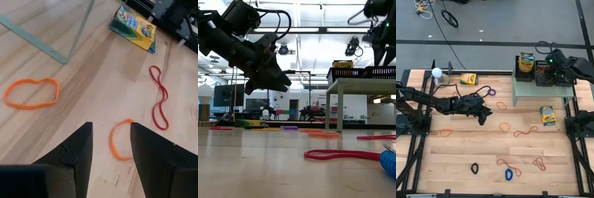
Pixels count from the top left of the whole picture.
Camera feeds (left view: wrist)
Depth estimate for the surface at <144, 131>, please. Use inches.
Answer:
3.5in.
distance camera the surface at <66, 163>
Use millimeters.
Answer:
60mm.
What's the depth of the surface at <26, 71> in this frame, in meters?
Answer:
0.237m.
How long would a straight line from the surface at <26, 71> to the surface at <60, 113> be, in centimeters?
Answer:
7.5cm.
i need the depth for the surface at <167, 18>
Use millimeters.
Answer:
478mm.
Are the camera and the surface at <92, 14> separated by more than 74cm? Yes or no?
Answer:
No.
